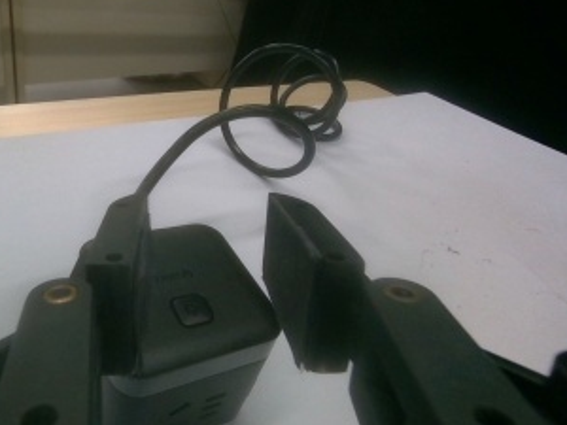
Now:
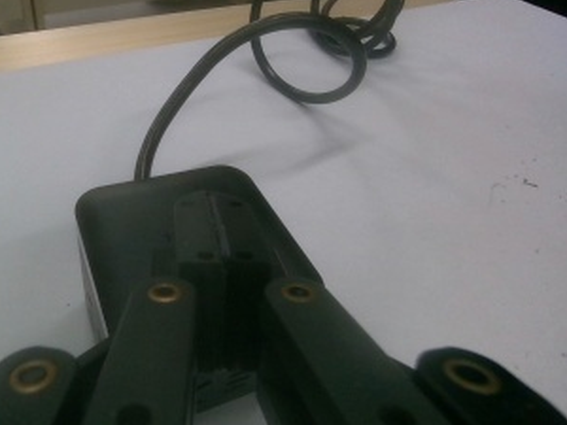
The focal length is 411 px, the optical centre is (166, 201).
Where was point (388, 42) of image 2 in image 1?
[335, 128]
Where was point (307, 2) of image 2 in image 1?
[267, 91]
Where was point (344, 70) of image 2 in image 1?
[299, 150]
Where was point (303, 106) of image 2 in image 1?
[264, 179]
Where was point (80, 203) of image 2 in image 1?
[82, 250]
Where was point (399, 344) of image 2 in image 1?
hidden
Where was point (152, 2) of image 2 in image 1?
[127, 79]
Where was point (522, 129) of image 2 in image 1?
[446, 205]
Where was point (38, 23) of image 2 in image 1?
[19, 92]
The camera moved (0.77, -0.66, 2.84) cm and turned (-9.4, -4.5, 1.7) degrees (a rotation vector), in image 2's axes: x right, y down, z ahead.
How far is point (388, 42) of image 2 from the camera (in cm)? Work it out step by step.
Match in image 1: (335, 128)
Lens distortion: small
With the camera's turn undone = (335, 128) rotated by (9.4, 4.5, -1.7) degrees = (380, 45)
Parallax in x = 380 - 388 = -8 px, too small to triangulate
Depth by eye ~ 35.0 cm
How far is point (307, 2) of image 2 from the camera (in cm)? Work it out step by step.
Match in image 1: (267, 91)
Lens distortion: small
With the camera's turn undone = (267, 91) rotated by (9.4, 4.5, -1.7) degrees = (305, 7)
Parallax in y = 7 - 2 = 5 px, too small to triangulate
Depth by eye ~ 44.7 cm
